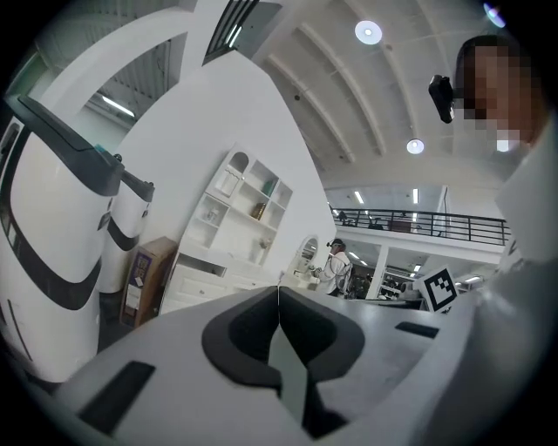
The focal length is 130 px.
<question>Which is more close to camera, the spot at pixel [290, 176] or the spot at pixel [205, 203]? Answer in a sentence.</question>
<answer>Between the spot at pixel [205, 203] and the spot at pixel [290, 176], the nearer to the camera turns out to be the spot at pixel [205, 203].</answer>
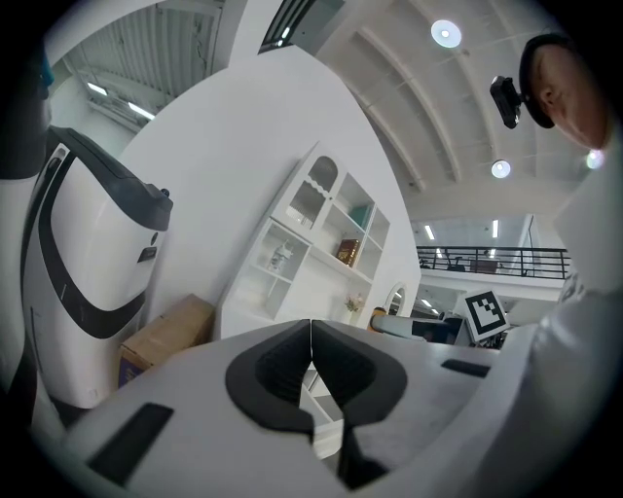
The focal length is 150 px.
<question>Which is more close to camera, the spot at pixel [295, 315] or the spot at pixel [196, 169]? Answer in a sentence.</question>
<answer>Between the spot at pixel [196, 169] and the spot at pixel [295, 315], the nearer to the camera turns out to be the spot at pixel [196, 169].</answer>
